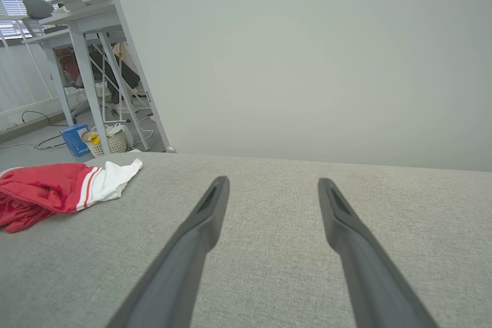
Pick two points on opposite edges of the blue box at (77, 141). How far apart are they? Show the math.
Physical span ≈ 18.8 cm
Opposite edges: (72, 126), (83, 155)
Apparent span = √((83 - 72)² + (155 - 126)²) = 31 px
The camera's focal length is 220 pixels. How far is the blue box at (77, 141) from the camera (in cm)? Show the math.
Depth = focal length · physical span / apparent span = 220 · 18.8 / 31 = 133.4 cm
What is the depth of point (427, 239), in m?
0.229
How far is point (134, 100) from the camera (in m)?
2.391
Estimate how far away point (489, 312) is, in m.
0.165
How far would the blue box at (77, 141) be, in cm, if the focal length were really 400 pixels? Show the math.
Depth = focal length · physical span / apparent span = 400 · 18.8 / 31 = 242.6 cm
